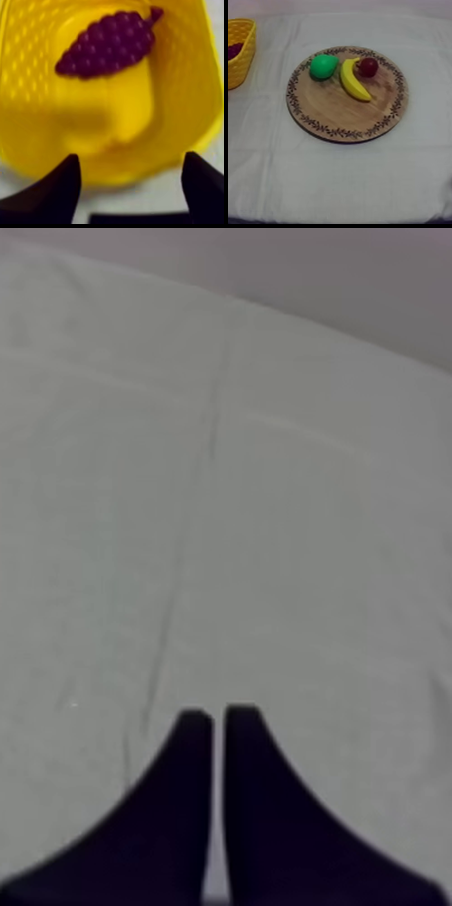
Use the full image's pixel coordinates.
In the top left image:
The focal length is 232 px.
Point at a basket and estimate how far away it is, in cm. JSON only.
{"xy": [196, 89], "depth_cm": 19.3}
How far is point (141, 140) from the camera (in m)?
0.264
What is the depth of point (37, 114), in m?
0.243
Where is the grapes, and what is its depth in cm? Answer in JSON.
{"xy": [108, 44], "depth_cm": 22.9}
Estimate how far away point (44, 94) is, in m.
0.263
